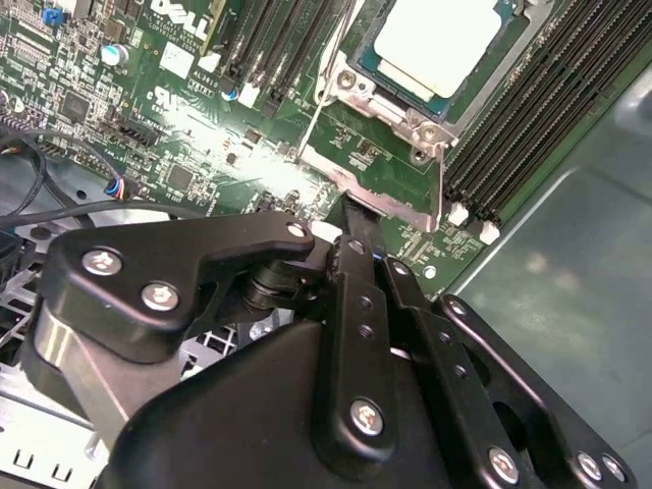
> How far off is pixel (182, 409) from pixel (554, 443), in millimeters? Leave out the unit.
77
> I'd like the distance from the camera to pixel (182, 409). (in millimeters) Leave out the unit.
57
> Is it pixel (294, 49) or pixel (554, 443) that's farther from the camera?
pixel (294, 49)
